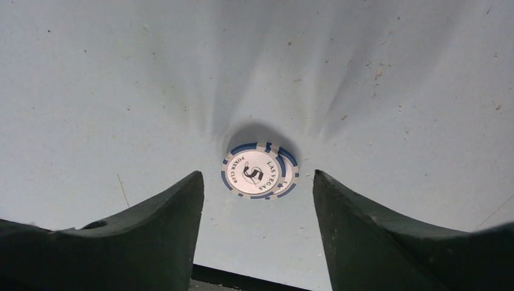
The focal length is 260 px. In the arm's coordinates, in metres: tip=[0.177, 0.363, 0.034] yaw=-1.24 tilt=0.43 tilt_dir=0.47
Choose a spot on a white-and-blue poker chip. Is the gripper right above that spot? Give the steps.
White-and-blue poker chip: pixel (254, 166)
Where the gripper would land: (259, 167)
Offset right in the picture ≈ -0.003 m
Offset up in the picture ≈ 0.001 m
Picture right, in the arm's axes = (cos(yaw), sin(yaw)) = (cos(-1.24), sin(-1.24)) = (0.325, -0.946)
Picture up, in the arm's axes = (-sin(yaw), cos(yaw)) = (0.946, 0.325)
Move = offset right × picture right + offset up × picture up = -0.003 × (0.325, -0.946) + 0.001 × (0.946, 0.325) = (0.000, 0.003) m
New position = tip + move = (0.177, 0.363) + (0.000, 0.003) = (0.177, 0.366) m
Length of the move = √(0.000² + 0.003²) = 0.003 m
Lined up (within 0.02 m)? 0.003 < 0.02, so yes
